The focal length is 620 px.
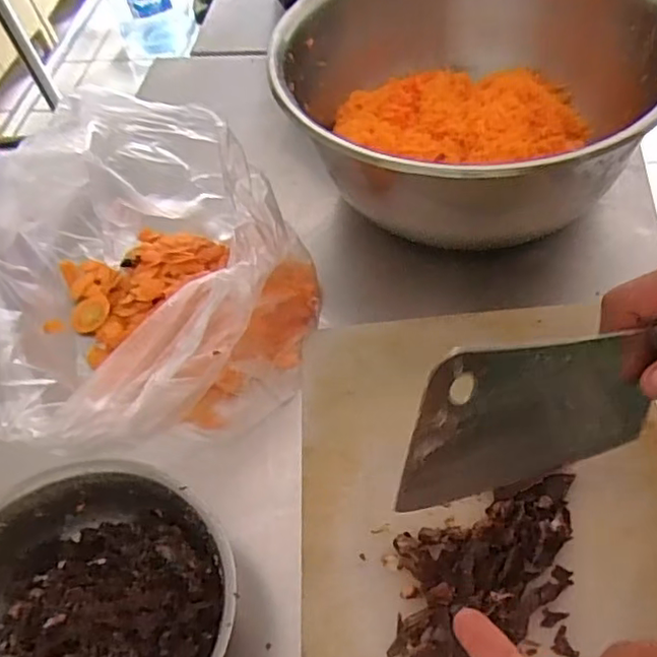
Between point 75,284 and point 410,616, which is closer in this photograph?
point 410,616

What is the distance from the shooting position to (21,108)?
201.2cm

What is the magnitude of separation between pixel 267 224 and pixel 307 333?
0.078 m

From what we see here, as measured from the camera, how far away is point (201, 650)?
1.044 ft

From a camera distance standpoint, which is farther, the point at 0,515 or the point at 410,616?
the point at 0,515

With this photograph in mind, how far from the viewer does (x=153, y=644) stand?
31.5 cm

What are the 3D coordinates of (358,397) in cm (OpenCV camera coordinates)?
(2.2, 4.8, 41.1)

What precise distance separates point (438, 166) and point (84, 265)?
0.301 metres

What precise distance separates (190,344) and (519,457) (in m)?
0.205

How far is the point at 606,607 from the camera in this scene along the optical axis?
0.997ft

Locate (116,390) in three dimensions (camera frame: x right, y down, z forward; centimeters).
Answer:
(-11.9, 3.8, 36.8)

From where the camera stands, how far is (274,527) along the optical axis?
0.376 m

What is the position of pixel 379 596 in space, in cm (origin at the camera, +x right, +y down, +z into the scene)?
(2.9, 14.9, 32.7)

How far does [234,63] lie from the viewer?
700 millimetres

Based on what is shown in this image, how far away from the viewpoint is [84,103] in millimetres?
476

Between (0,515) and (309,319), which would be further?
(309,319)

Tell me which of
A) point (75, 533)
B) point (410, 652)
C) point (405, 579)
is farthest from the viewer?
point (75, 533)

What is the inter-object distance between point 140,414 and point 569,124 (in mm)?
420

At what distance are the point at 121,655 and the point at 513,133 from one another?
1.514 feet

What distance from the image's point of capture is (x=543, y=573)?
1.049 ft

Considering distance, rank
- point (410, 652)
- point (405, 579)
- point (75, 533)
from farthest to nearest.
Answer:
point (75, 533) → point (405, 579) → point (410, 652)

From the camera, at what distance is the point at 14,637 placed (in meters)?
0.329

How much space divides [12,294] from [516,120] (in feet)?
1.306
